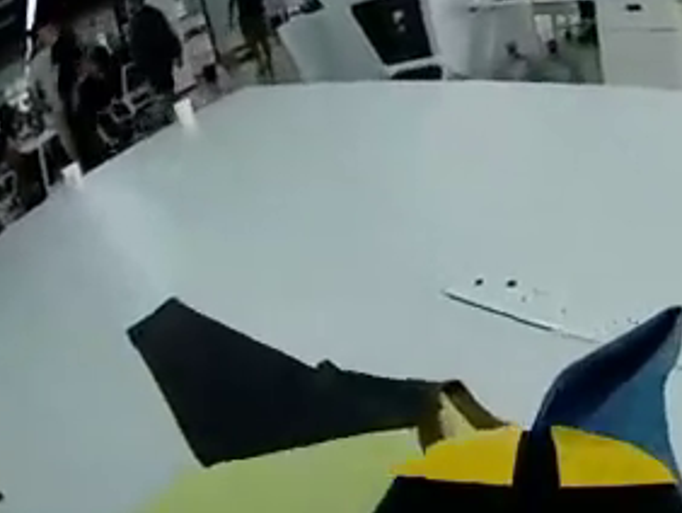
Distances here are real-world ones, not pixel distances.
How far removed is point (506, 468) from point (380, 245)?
0.53 m

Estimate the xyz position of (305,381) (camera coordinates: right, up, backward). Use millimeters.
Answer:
(-37, -112, -462)

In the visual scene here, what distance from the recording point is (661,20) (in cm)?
166.8

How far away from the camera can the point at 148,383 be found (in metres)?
0.54

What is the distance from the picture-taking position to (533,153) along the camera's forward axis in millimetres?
690

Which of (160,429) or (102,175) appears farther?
(102,175)

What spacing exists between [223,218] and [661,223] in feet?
2.17

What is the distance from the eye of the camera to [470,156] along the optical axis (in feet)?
2.46

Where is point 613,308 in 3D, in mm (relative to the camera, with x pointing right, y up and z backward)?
(230, -50, -395)

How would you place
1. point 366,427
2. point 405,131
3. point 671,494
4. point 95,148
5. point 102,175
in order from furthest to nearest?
1. point 95,148
2. point 102,175
3. point 405,131
4. point 366,427
5. point 671,494

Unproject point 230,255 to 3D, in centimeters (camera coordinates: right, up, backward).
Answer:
(-16.0, -0.2, -72.8)

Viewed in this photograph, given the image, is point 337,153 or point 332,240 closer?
point 332,240

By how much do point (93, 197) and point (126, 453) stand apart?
40.37 inches

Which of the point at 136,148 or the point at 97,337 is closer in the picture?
the point at 97,337

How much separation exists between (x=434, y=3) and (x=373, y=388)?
2.62m

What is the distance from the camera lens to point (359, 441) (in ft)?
1.24

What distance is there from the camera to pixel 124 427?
1.619 ft

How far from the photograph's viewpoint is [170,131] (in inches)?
65.85

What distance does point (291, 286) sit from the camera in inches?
23.93

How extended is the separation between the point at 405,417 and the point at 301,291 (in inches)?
9.63

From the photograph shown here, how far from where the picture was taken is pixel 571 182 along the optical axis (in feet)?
1.93

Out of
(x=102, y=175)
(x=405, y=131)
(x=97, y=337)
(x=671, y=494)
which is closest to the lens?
(x=671, y=494)

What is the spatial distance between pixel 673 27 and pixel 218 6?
5348 mm
